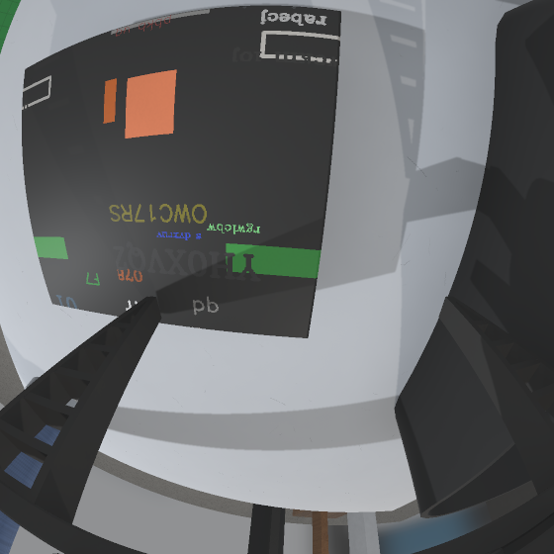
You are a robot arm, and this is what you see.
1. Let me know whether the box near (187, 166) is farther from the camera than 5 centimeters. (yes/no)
yes
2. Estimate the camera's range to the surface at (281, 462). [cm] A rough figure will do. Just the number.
21
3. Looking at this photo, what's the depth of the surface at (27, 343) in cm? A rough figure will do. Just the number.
17
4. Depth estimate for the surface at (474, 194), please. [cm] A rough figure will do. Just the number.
10
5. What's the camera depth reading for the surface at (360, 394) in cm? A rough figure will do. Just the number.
16
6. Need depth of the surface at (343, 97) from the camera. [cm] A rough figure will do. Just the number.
9
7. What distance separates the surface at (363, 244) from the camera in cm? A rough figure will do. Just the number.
12
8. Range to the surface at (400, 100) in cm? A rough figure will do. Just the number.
9
